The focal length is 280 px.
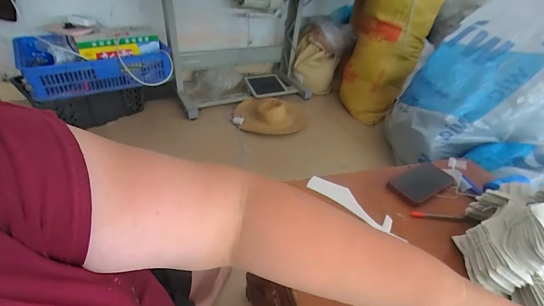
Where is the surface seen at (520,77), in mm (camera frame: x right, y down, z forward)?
(935, -282, 1052)

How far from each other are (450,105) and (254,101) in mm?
987

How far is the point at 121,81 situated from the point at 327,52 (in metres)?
1.212

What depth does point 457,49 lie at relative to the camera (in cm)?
117.2

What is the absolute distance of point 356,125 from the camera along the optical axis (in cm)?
170.0

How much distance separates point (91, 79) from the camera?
3.852 feet

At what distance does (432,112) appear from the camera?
1.193m

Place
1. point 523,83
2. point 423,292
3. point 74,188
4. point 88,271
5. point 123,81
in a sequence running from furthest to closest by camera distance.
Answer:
point 123,81
point 523,83
point 423,292
point 88,271
point 74,188

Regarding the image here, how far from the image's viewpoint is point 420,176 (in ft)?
2.145

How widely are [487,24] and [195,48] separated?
149.1cm

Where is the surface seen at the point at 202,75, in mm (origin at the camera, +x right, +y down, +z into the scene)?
(-458, -514, 1846)

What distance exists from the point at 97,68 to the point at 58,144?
1.192m

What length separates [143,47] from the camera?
126.4 cm

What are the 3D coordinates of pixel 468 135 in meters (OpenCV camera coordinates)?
(0.794, -0.070, 1.131)

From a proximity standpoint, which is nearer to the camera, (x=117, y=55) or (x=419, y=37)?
(x=117, y=55)

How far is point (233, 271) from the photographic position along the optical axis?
82.8 centimetres

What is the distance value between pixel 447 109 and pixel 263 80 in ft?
3.178

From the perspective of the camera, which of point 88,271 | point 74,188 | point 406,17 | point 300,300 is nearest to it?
point 74,188

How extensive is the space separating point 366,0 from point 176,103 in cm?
118.5

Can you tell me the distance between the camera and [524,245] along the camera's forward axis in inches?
15.63

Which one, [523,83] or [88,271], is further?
[523,83]

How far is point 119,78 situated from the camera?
3.992 feet
